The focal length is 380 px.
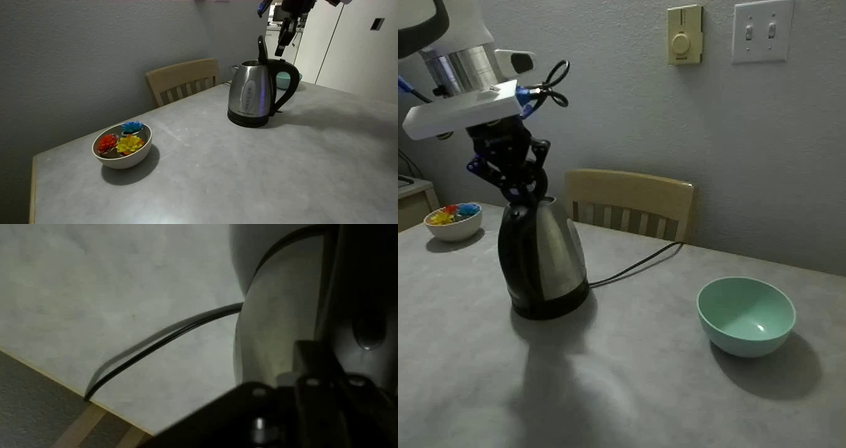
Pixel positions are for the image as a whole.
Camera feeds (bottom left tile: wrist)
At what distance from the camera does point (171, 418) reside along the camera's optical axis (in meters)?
0.536

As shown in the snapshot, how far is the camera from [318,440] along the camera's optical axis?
8.8 cm

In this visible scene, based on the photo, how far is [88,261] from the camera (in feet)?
1.485

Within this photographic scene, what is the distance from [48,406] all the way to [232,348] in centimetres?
30.1

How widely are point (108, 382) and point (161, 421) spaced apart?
90mm

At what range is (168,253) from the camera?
0.419 metres

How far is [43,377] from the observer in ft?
1.853

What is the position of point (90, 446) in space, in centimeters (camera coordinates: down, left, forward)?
(15.2, 14.7, 55.0)

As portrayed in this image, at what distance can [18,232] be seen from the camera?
461 mm

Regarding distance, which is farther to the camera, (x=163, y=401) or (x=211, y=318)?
(x=163, y=401)

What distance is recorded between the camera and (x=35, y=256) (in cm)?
47.0

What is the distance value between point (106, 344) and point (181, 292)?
133 mm

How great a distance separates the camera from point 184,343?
0.469 meters

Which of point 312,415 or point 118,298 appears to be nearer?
point 312,415

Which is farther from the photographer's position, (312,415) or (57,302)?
(57,302)

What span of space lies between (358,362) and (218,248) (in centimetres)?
26.7

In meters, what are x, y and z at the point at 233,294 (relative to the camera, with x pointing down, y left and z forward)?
(-0.046, -0.038, 0.420)
